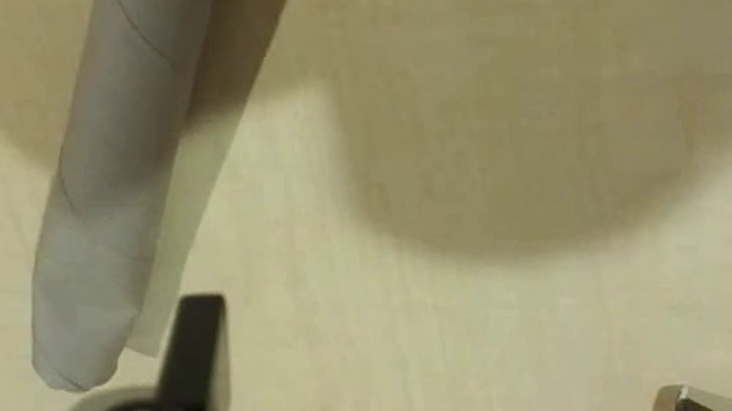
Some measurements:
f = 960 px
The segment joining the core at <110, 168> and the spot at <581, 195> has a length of 18.7 cm.
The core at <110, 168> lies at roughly 37.6 cm from the camera.
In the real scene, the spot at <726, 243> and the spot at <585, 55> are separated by 10.3 cm, point to point.
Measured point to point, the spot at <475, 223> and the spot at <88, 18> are 17.8 cm apart.
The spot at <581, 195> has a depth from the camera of 38.3 cm.
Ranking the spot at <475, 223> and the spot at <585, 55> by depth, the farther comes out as the spot at <475, 223>.
